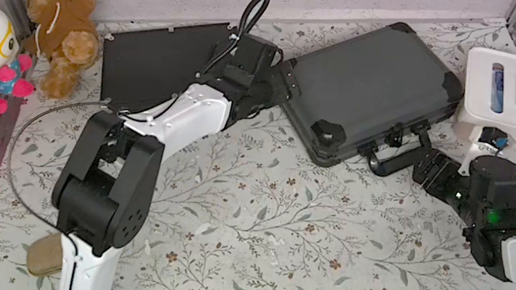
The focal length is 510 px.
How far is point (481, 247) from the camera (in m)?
0.692
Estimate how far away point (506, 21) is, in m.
1.267
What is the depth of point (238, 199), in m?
0.954
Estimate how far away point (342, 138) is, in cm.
92.2
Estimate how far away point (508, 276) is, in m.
0.647
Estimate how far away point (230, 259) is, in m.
0.881
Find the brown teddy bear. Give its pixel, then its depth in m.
(65, 38), 1.002 m
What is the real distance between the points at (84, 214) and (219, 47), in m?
0.614
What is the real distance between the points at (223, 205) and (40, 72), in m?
0.524
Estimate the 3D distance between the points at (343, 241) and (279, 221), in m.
0.116
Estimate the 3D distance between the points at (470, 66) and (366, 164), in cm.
30.0
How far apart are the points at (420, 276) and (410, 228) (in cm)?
8.4
